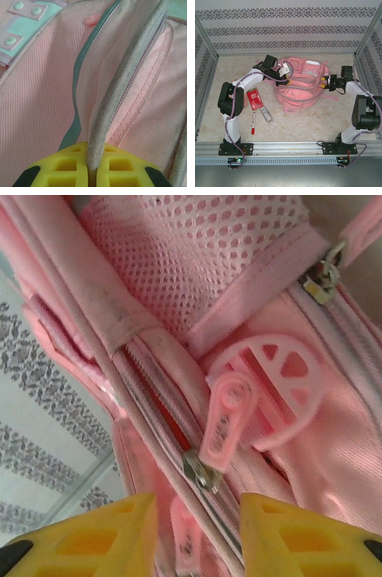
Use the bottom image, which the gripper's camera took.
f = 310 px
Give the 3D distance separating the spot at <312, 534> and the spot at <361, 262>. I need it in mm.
~98 millimetres.
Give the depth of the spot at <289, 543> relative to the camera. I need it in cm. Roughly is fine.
~7 centimetres.
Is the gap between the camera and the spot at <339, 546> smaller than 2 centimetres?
No.
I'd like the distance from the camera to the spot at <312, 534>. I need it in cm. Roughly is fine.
~7 centimetres.
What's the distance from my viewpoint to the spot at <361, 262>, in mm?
~115 millimetres.
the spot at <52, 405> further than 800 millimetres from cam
No.
